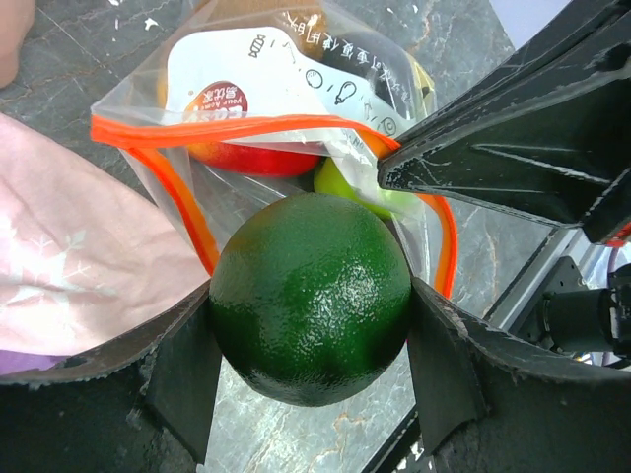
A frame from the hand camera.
Looking through the camera, the orange plastic zip strip @ (x=227, y=126) is about 4.9 in away.
Depth comparison of pixel (x=402, y=412) and pixel (x=243, y=166): the farther is pixel (x=402, y=412).
Pixel (x=511, y=332) appears at a camera distance of 15.1 in.
In the real scene, pixel (x=402, y=412) and pixel (x=250, y=440) are separated by 5.0 in, point to point.
The photo places pixel (x=581, y=301) at a depth of 15.0 in.
The z-distance from the camera to pixel (x=80, y=99) is 9.2 in.
Along the camera's viewing axis, pixel (x=250, y=440) is 9.3 in out.
